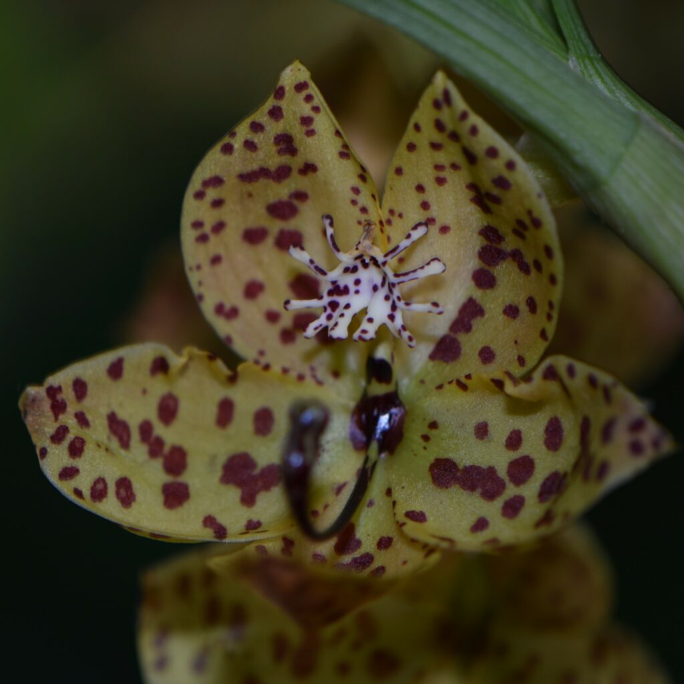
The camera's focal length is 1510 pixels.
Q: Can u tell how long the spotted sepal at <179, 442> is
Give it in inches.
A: 1.2 inches, roughly.
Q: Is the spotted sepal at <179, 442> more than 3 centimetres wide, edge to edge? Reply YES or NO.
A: NO.
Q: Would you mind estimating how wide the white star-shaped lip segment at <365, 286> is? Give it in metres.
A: I'd estimate 0.015 metres.
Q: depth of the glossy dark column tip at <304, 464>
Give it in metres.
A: It's roughly 0.118 metres from the lens.
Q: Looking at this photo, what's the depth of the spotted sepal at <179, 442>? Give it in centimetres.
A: Around 13.6 centimetres.
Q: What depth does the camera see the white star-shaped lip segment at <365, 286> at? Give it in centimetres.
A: About 13.4 centimetres.
